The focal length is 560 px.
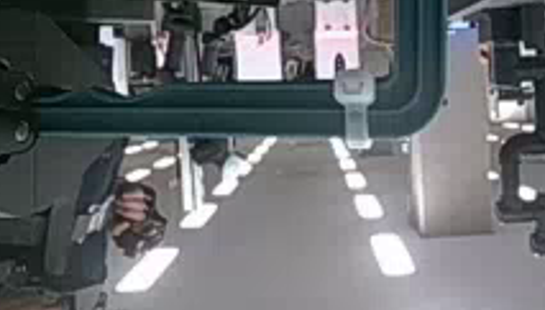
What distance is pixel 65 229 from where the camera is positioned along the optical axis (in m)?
1.053

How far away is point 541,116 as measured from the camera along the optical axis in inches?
65.91

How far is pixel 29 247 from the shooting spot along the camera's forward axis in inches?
42.03

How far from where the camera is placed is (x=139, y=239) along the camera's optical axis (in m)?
1.250

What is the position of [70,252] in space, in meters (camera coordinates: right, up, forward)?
(-0.367, -0.177, 1.088)

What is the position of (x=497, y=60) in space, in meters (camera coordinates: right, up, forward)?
(0.723, 0.304, 1.695)

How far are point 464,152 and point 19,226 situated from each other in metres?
5.208

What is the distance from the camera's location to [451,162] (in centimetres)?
569.2

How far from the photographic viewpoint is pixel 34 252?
41.96 inches

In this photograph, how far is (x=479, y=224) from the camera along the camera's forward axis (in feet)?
18.757

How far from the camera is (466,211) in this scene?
572.8 centimetres

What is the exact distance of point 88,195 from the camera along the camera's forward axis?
42.54 inches

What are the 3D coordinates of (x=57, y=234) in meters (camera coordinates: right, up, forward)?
(-0.377, -0.139, 1.053)
